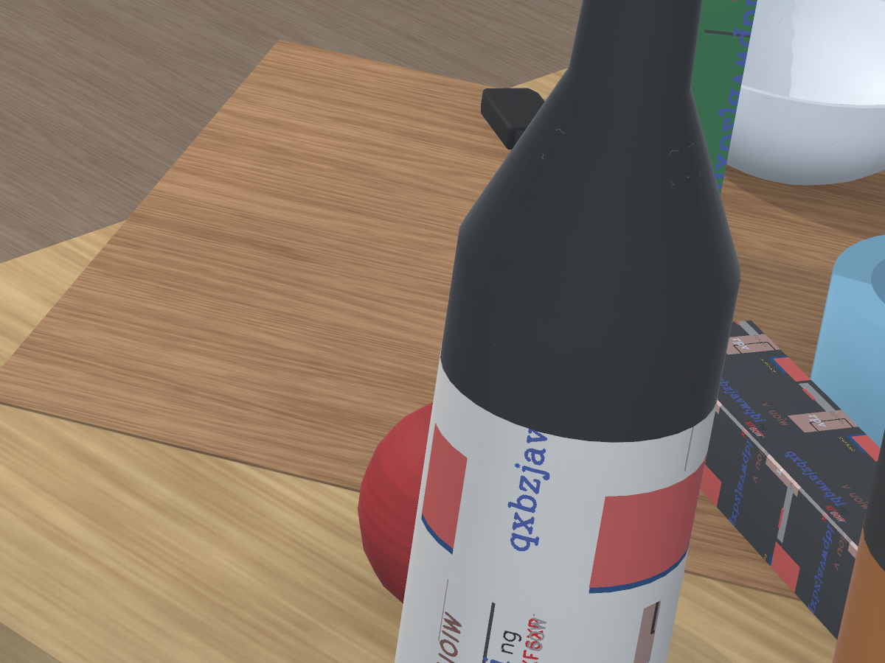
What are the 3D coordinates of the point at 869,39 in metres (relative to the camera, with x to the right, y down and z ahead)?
(0.188, -0.128, 1.436)

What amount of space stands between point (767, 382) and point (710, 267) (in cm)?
29.6

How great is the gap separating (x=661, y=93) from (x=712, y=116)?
369mm

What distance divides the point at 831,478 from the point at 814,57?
15.69 inches

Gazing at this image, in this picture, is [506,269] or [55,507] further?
[55,507]

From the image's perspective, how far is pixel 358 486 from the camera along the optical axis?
3.644 ft

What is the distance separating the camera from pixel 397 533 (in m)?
1.01

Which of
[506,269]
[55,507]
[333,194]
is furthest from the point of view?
[333,194]

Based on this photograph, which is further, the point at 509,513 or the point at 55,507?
the point at 55,507

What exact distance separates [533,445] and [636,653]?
0.249 ft

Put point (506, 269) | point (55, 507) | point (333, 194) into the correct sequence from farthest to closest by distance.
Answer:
1. point (333, 194)
2. point (55, 507)
3. point (506, 269)

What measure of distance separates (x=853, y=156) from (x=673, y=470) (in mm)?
496

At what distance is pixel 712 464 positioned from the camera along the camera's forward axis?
1.13 m

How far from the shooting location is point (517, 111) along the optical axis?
138.1cm

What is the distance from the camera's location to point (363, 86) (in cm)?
141.0

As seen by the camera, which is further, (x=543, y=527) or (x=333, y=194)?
(x=333, y=194)

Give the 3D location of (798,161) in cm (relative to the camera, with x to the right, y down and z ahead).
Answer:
(14.6, -7.0, 134.1)

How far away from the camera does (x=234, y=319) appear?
47.48 inches

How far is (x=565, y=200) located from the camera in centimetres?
83.6

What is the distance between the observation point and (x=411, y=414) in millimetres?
1035

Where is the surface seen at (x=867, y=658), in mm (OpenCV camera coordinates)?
(107, 82, 824)

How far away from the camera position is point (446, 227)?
4.257 ft

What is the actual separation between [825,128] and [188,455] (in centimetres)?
34.3
